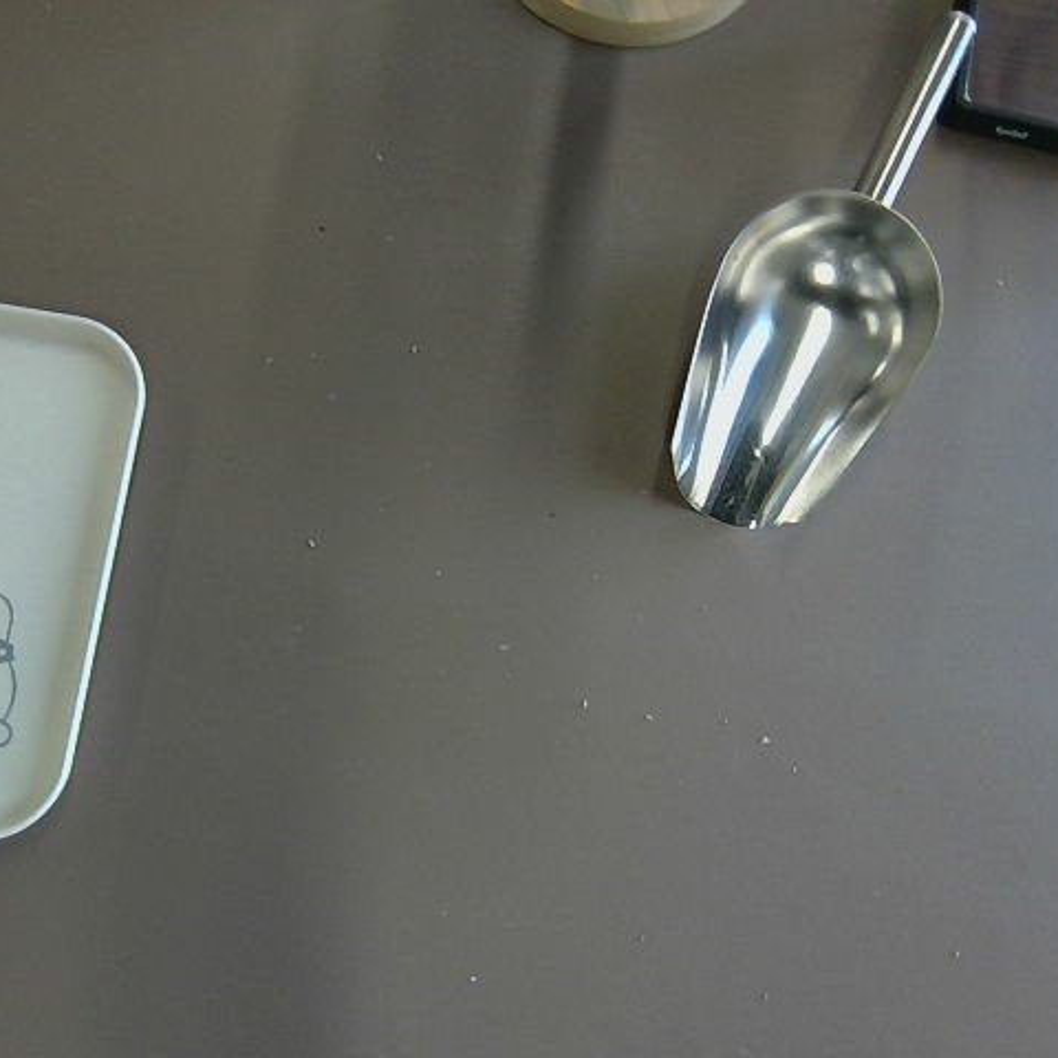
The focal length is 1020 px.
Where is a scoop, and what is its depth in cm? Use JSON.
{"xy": [821, 320], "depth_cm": 45.1}
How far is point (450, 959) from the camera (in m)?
0.425
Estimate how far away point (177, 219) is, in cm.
46.5
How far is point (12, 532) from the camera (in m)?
0.437
